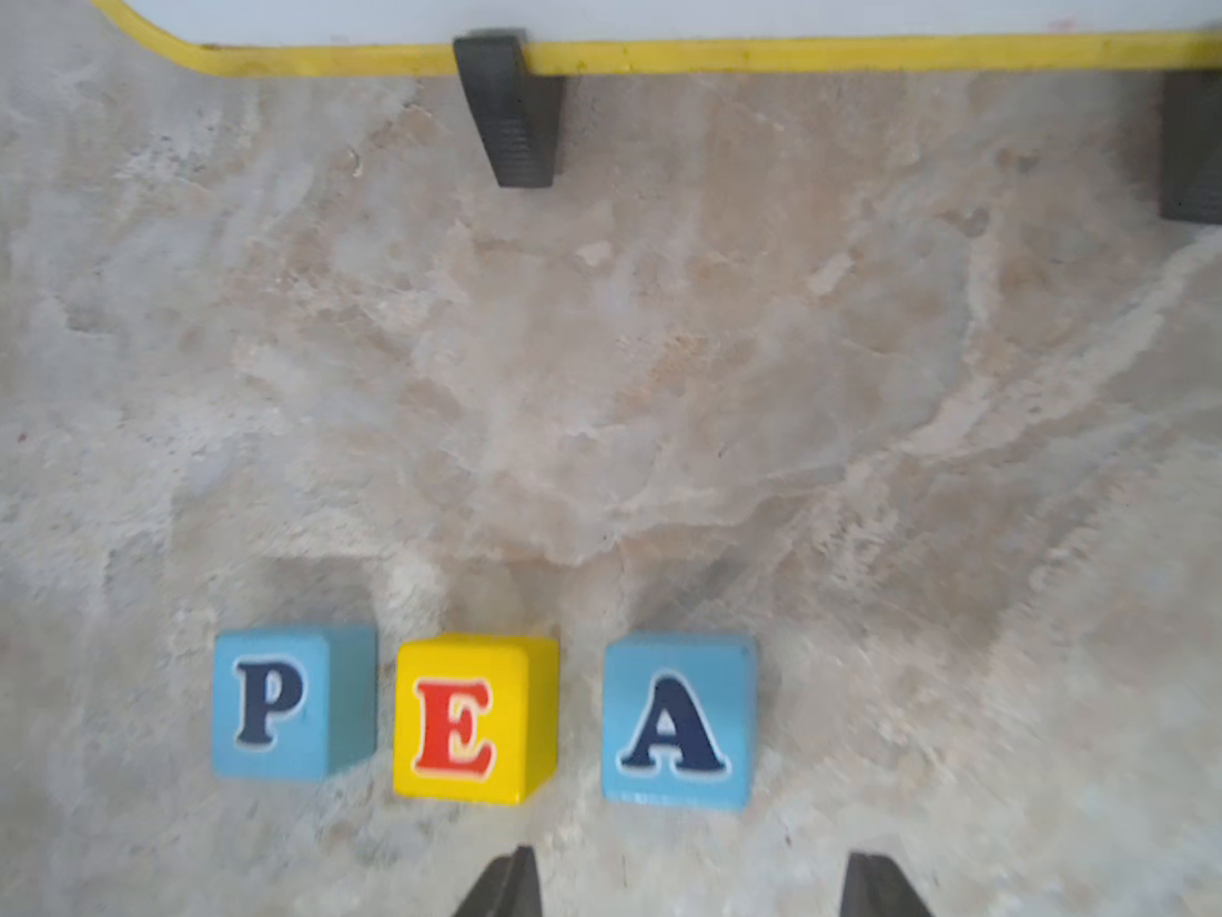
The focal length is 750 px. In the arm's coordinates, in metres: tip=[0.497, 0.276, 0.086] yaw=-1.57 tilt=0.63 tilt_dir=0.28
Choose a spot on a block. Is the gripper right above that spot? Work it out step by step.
Block: pixel (677, 719)
Spot straight below the gripper: (747, 778)
Error right in the picture ≈ -0.014 m
Error up in the picture ≈ 0.010 m
Picture right, in the arm's axes = (cos(yaw), sin(yaw)) = (cos(-1.57), sin(-1.57)) = (0.001, -1.000)
Picture up, in the arm's axes = (-sin(yaw), cos(yaw)) = (1.000, 0.001)
Move = error right * picture right + error up * picture up = -0.014 * (0.001, -1.000) + 0.010 * (1.000, 0.001) = (0.010, 0.014) m
Goal = tip + move = (0.497, 0.276) + (0.010, 0.014) = (0.507, 0.290) m
Distance to move = sqrt(0.010^2 + 0.014^2) = 0.017 m
Lined up (within 0.02 m)? 0.017 < 0.02, so yes
